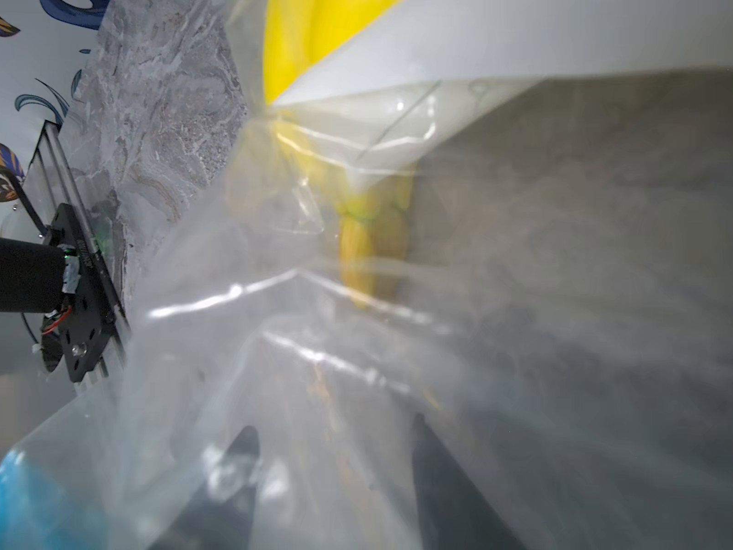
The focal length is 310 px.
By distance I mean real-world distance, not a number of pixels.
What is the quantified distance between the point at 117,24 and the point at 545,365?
522 mm

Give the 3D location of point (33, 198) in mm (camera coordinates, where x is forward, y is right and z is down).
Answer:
(395, -479, -102)

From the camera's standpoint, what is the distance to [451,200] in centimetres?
12.8

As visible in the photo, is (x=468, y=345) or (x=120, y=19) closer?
(x=468, y=345)

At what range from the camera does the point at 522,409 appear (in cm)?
11.2

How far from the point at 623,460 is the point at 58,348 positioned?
16.87 inches

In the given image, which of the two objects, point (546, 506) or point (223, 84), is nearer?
point (546, 506)

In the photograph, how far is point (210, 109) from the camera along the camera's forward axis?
8.68 inches

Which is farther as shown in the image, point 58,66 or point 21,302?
point 58,66

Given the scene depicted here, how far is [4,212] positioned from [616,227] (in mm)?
731

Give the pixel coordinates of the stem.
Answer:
(358,204)

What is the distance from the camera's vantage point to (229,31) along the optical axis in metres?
0.22

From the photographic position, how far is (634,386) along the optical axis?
0.331ft

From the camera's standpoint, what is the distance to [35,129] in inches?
15.88

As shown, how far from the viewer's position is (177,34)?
0.26 meters

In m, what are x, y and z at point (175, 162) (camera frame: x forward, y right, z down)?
(0.234, -0.156, -0.085)

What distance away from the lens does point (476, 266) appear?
0.12 meters

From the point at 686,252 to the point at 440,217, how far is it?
2.84 inches
